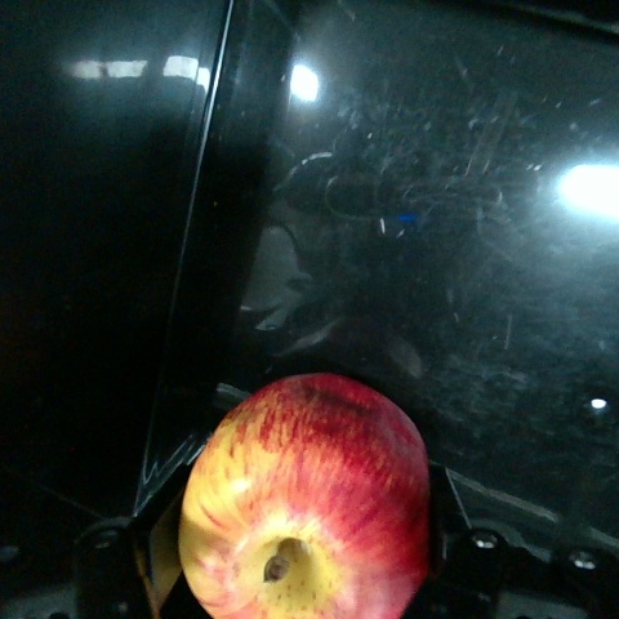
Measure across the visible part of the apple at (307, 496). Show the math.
Actual span ≈ 6.1 cm
Opposite edges: (183, 496), (428, 496)
Span in pixels = 428 - 183 = 245 px
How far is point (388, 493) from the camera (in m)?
0.116
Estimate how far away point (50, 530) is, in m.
0.153
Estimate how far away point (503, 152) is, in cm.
14.9
